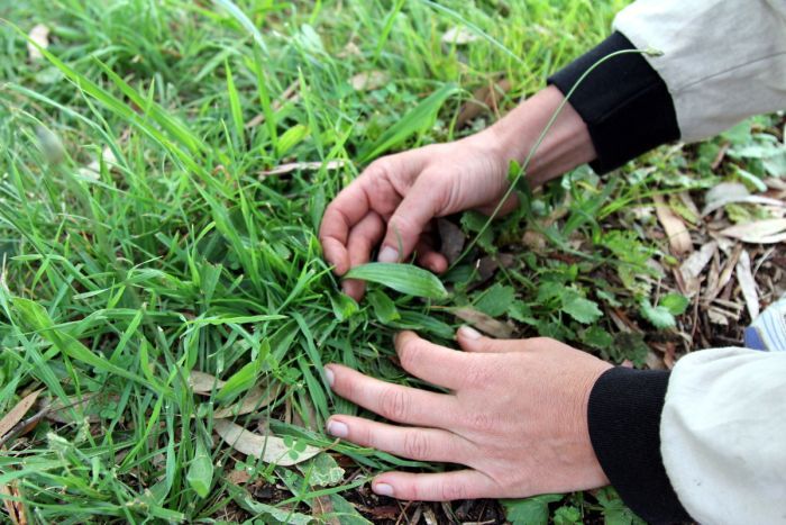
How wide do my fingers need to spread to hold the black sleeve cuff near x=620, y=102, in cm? roughly 7.5 cm
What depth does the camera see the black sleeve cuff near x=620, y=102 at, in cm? roughly 61.9 cm
